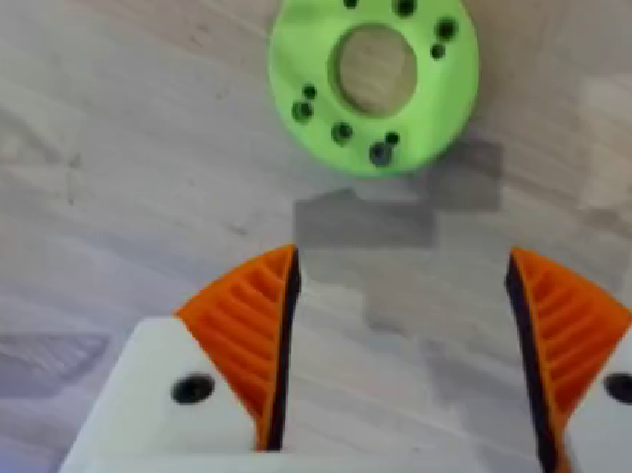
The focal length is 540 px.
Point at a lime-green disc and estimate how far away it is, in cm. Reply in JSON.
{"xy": [375, 145], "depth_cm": 22.6}
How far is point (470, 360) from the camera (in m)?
0.290
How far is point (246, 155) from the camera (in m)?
0.250
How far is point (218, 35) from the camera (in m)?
0.232
